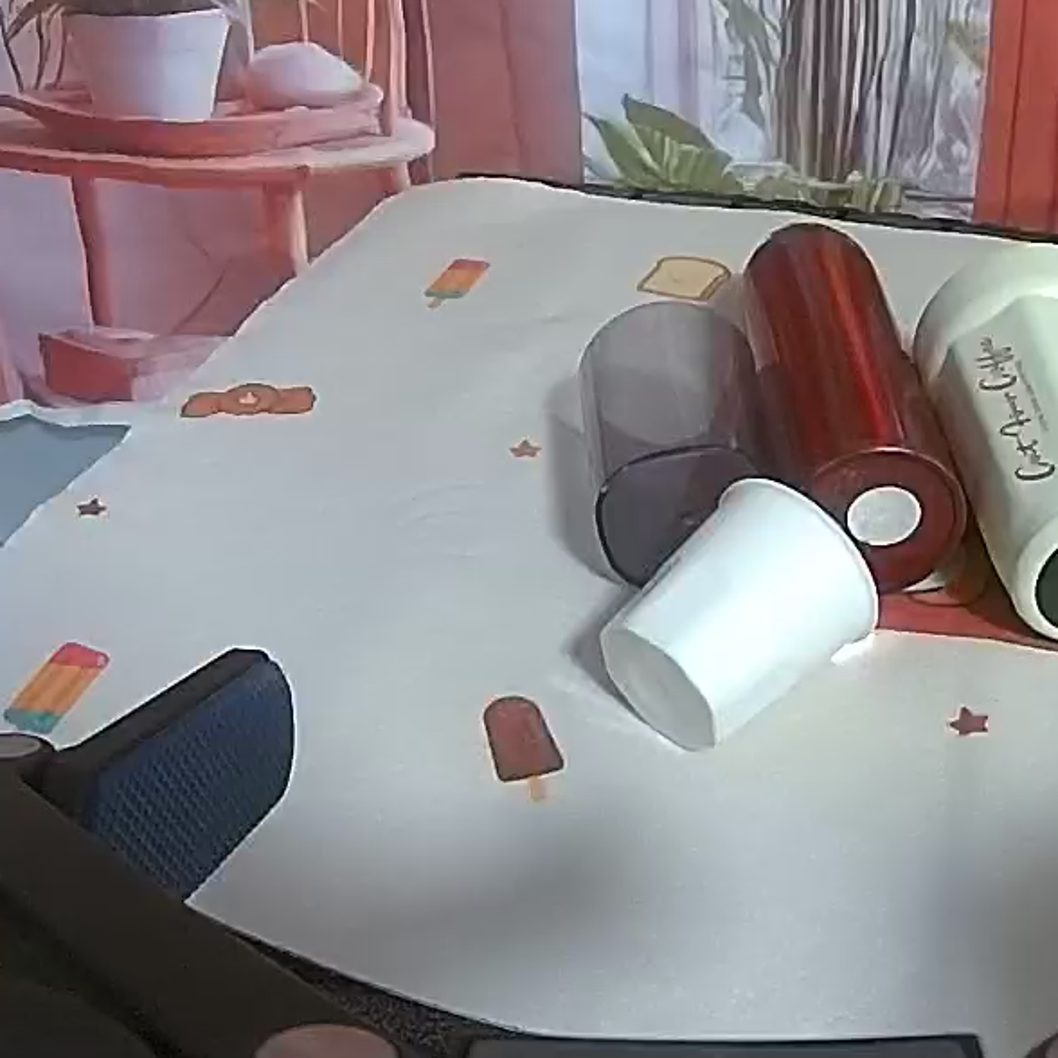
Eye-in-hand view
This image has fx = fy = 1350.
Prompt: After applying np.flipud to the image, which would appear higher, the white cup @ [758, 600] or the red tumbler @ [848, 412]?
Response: the white cup

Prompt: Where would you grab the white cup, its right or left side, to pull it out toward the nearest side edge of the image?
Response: right

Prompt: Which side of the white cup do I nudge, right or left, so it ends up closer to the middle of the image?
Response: right

